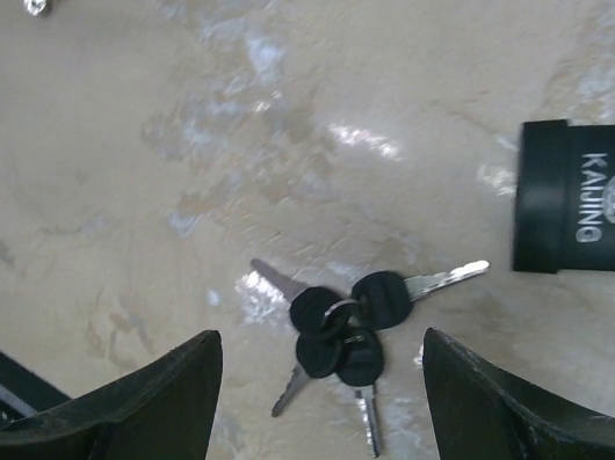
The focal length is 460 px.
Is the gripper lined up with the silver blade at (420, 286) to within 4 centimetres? no
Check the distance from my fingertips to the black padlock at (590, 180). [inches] approx. 4.3 inches
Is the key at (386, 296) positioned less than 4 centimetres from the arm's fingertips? no
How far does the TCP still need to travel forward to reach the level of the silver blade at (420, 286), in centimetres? approx. 5.3 centimetres
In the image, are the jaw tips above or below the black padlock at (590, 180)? below
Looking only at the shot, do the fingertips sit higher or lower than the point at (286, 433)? higher
